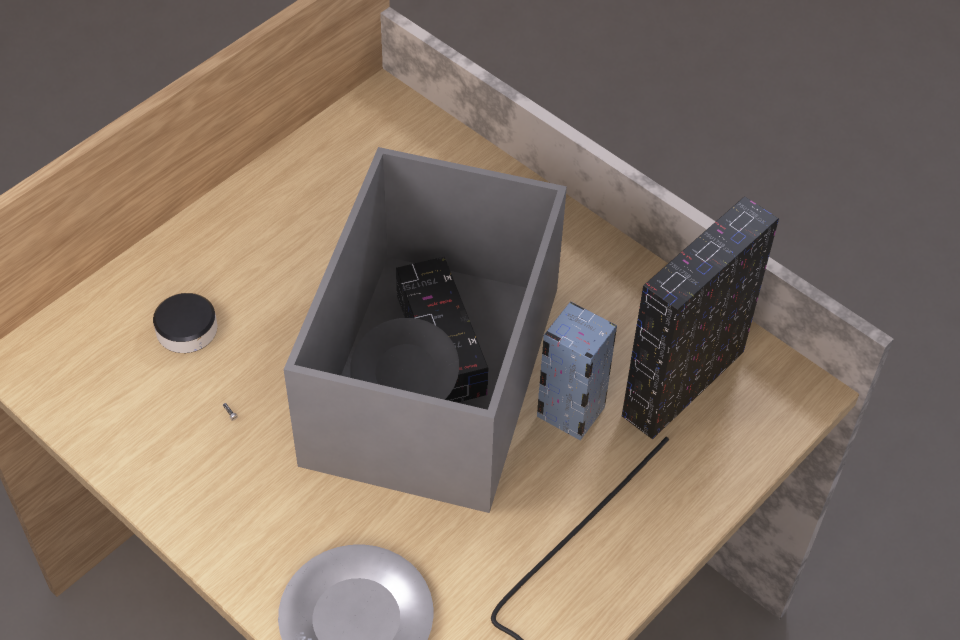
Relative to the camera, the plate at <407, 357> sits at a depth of 202 cm.
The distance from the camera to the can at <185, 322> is 210 cm.
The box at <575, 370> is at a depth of 192 cm.
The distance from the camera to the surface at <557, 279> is 216 cm.
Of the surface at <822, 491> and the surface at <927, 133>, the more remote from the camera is the surface at <927, 133>.
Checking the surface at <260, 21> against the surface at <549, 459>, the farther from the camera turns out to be the surface at <260, 21>.
